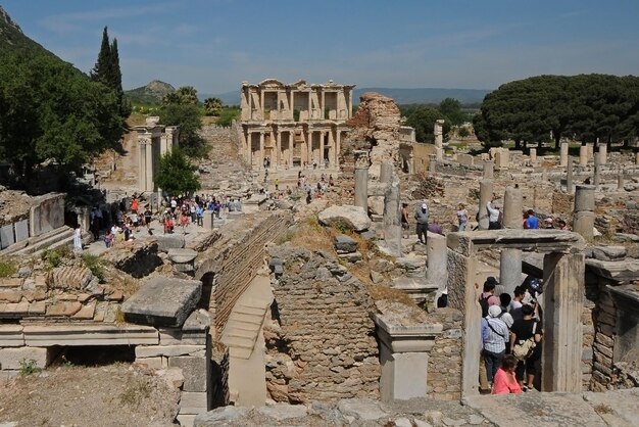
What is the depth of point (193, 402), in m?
6.141
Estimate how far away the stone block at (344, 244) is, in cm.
935.2
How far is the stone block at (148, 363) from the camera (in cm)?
616.0
